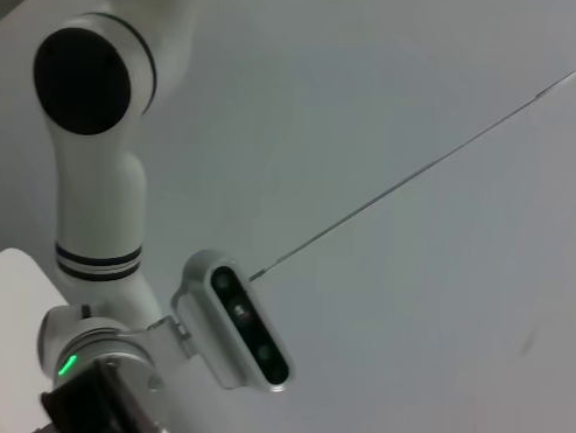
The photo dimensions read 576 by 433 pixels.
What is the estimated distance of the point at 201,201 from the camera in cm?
88.1

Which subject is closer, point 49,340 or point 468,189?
point 49,340

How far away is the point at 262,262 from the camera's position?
2.917ft

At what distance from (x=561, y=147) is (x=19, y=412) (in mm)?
643

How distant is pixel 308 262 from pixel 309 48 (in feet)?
0.844

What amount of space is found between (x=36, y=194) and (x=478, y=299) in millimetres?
569

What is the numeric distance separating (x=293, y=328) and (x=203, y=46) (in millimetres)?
366

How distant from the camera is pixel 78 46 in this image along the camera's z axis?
17.46 inches

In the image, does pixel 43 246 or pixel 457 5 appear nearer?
pixel 457 5

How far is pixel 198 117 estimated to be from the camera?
85.6 cm

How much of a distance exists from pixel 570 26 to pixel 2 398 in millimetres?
700

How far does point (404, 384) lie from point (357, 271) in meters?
0.163

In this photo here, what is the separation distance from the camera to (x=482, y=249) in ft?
2.773

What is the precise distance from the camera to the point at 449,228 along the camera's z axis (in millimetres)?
845

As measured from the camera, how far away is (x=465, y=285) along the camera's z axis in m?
0.859

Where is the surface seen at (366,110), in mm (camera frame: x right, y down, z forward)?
(92, -123, 826)

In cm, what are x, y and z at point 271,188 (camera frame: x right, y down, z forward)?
(-2.1, -3.4, 86.4)

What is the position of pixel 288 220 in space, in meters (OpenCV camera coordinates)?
(0.001, 0.004, 0.871)

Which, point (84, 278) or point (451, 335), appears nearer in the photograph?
point (84, 278)

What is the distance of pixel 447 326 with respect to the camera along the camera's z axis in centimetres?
87.5

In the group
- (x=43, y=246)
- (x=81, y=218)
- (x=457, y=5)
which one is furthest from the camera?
(x=43, y=246)

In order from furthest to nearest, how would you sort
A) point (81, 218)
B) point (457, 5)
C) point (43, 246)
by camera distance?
1. point (43, 246)
2. point (457, 5)
3. point (81, 218)

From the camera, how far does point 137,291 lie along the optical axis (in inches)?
21.11
